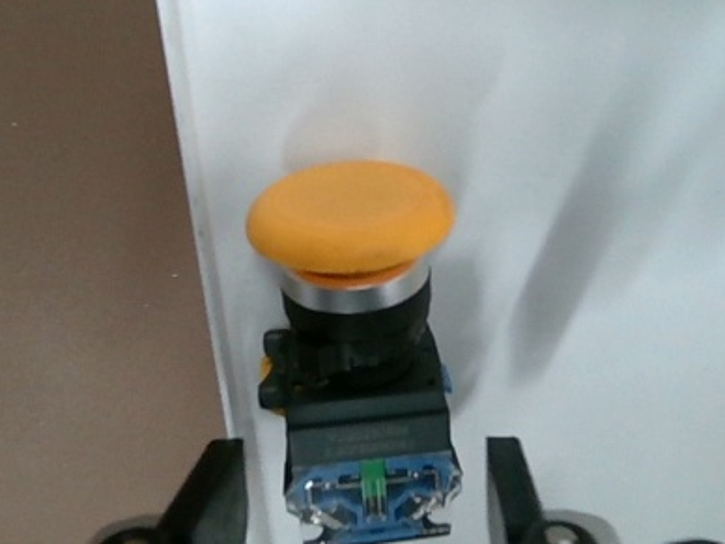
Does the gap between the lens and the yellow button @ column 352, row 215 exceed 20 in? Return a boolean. false
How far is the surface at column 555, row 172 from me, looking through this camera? 0.247 m
